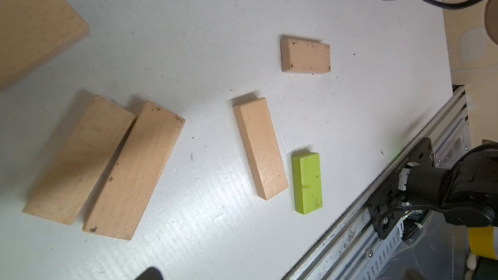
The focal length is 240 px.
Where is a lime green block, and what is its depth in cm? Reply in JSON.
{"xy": [305, 161], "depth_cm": 25.8}
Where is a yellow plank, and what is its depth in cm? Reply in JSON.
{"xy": [113, 219], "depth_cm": 15.9}
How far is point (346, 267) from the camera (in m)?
0.323
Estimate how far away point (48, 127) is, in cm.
14.8
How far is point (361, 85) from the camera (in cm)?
32.6
